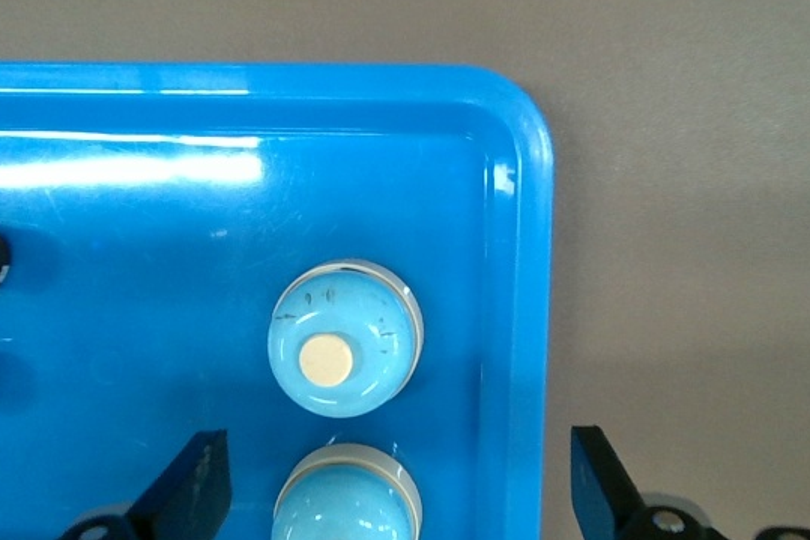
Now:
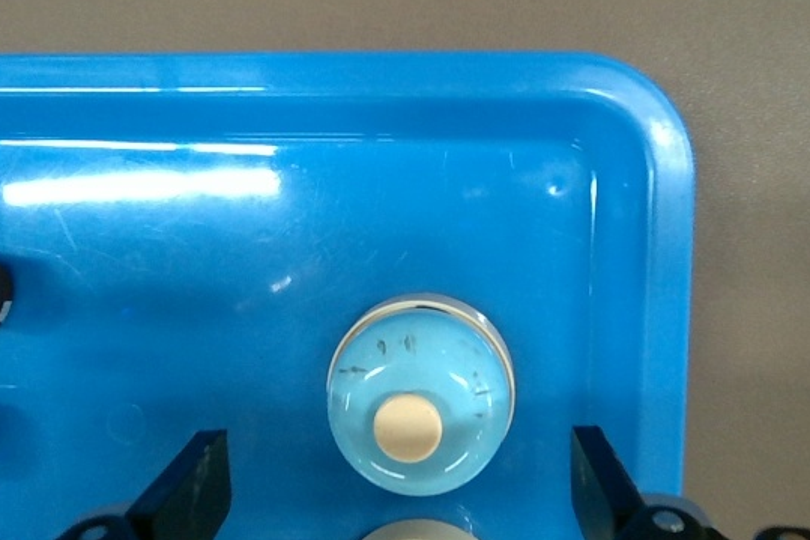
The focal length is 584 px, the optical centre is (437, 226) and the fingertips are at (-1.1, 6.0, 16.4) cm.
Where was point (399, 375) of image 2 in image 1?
[321, 320]
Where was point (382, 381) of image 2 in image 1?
[308, 325]
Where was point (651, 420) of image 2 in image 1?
[520, 363]
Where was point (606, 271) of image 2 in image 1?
[494, 241]
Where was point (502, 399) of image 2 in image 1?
[405, 341]
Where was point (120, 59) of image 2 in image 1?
[100, 66]
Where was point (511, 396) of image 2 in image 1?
[418, 342]
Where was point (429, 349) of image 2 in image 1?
[345, 300]
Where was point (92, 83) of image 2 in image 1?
[77, 86]
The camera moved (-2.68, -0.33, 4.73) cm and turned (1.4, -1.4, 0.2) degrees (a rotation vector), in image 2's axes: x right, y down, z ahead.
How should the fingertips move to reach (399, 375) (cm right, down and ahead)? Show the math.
In image 1: (321, 320)
Lens distortion: small
Without the rotation = (321, 320) rotated by (-1.4, 1.4, -0.2) degrees = (336, 335)
Disparity in x = 336 - 399 = -63 px
Pixels from centre = 336 - 437 = -101 px
Depth = (focal length × move right - pixels from centre × move ahead) / disparity = (584 × (-2.68) - (-101) × 4.73) / (-63) = (-1565.12 - (-477.73)) / (-63) = -1087.39 / (-63) = 17.3 cm
Right of the camera = (x - centre x) × depth / focal length = (399 - 437) × 17.3 / 584 = -1.1 cm
Down from the camera = (y - centre y) × depth / focal length = (375 - 226) × 17.3 / 584 = 4.4 cm
Offset = (right, down, depth) - fingertips = (-1.1, 4.4, 17.3) - (-1.1, 6.0, 16.4) = (0.0, -1.6, 0.9) cm
Between the fingers? maybe
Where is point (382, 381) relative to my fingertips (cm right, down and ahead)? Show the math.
In image 1: (308, 325)
Lens distortion: small
Without the rotation = (308, 325) rotated by (-1.4, 1.4, -0.2) degrees = (323, 340)
Disparity in x = 323 - 382 = -59 px
Pixels from centre = 323 - 437 = -114 px
Depth = (focal length × move right - pixels from centre × move ahead) / disparity = (584 × (-2.68) - (-114) × 4.73) / (-59) = (-1565.12 - (-539.22)) / (-59) = -1025.9 / (-59) = 17.4 cm
Right of the camera = (x - centre x) × depth / focal length = (382 - 437) × 17.4 / 584 = -1.6 cm
Down from the camera = (y - centre y) × depth / focal length = (381 - 226) × 17.4 / 584 = 4.6 cm
Offset = (right, down, depth) - fingertips = (-1.6, 4.6, 17.4) - (-1.1, 6.0, 16.4) = (-0.5, -1.4, 1.0) cm
Between the fingers? maybe
